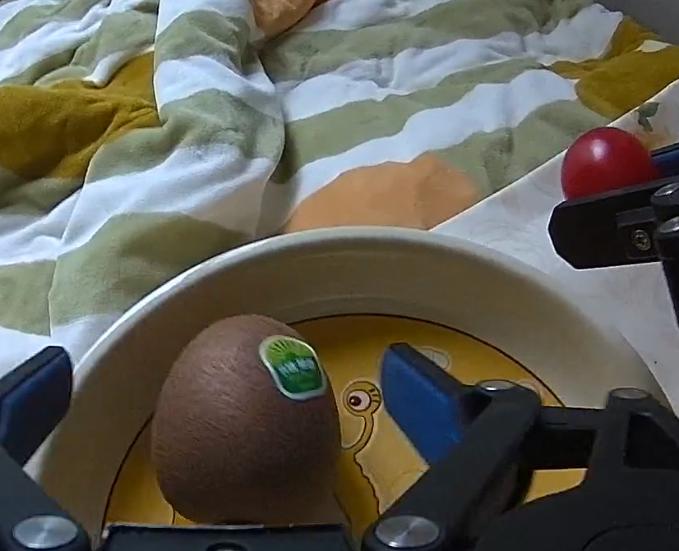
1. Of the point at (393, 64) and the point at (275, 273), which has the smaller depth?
the point at (275, 273)
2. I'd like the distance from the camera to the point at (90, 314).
approximately 36.3 centimeters
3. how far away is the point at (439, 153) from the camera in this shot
approximately 48.1 centimeters
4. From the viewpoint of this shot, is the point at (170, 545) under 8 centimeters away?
yes
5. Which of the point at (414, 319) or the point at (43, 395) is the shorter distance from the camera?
the point at (43, 395)
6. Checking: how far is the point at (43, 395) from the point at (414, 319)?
approximately 13.3 centimeters
